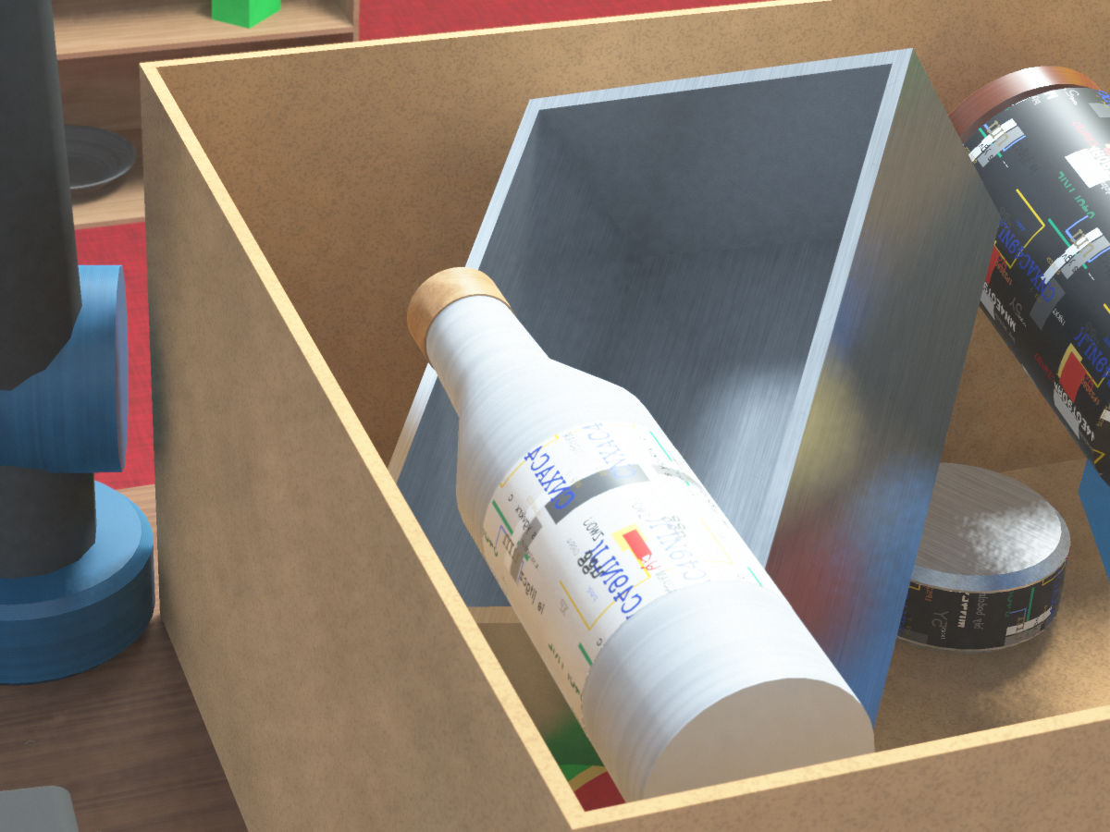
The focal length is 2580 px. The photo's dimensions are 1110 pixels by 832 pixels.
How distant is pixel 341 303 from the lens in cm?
91.2

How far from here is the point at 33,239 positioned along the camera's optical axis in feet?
2.67

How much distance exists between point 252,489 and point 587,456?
0.462 ft

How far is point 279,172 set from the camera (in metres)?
0.88

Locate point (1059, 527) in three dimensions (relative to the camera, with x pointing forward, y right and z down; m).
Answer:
(0.966, 0.189, 0.042)

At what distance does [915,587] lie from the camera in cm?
94.0

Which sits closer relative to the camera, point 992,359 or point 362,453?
point 362,453

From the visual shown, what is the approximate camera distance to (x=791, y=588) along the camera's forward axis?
701mm

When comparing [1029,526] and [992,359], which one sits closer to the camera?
[1029,526]

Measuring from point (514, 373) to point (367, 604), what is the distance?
93 mm

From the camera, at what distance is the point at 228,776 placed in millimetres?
875

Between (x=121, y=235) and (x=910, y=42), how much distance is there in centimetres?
170.3

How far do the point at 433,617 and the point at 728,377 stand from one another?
0.884 feet

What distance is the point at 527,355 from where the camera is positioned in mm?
737

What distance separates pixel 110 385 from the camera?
0.87 m

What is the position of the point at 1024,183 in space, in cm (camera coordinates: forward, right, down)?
(87.0, 15.8, -7.8)

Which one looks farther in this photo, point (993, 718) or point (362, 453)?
point (993, 718)

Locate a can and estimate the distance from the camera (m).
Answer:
(984, 565), 0.942 m
